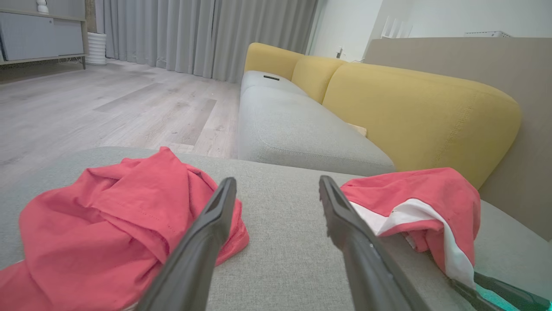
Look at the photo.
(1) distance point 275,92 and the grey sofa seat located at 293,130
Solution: roughly 26.8 inches
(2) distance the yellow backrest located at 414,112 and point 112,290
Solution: roughly 38.6 inches
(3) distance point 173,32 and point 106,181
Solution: roughly 147.9 inches
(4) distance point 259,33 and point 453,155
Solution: roughly 133.4 inches
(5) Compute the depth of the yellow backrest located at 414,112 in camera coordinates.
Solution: roughly 32.0 inches
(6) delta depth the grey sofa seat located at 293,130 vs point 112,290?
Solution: roughly 23.9 inches
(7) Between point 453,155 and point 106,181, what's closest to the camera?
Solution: point 106,181
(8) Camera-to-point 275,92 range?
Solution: roughly 53.1 inches
